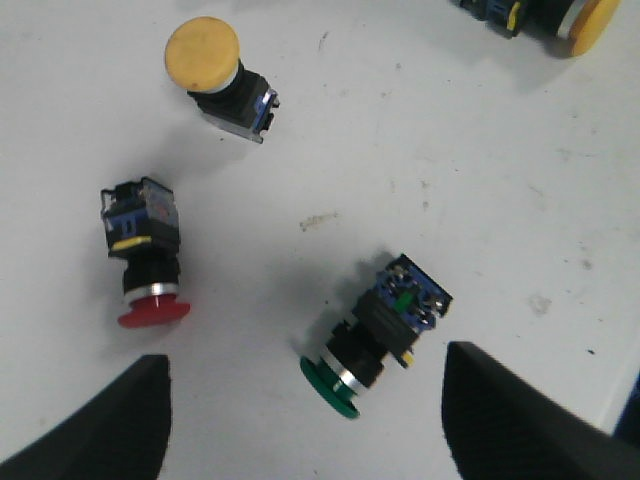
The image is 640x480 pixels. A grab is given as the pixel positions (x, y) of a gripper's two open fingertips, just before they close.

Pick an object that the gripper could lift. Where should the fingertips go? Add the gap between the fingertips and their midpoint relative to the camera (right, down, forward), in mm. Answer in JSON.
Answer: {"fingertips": [[119, 266], [196, 243]], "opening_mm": 50, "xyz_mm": [-96, 22, 290]}

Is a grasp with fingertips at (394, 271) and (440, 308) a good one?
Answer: No

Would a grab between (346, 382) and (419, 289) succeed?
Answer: No

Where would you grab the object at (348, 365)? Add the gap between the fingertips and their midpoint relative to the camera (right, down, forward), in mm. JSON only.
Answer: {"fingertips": [[339, 295], [429, 378]], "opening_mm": 61, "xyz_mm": [33, 62, 257]}

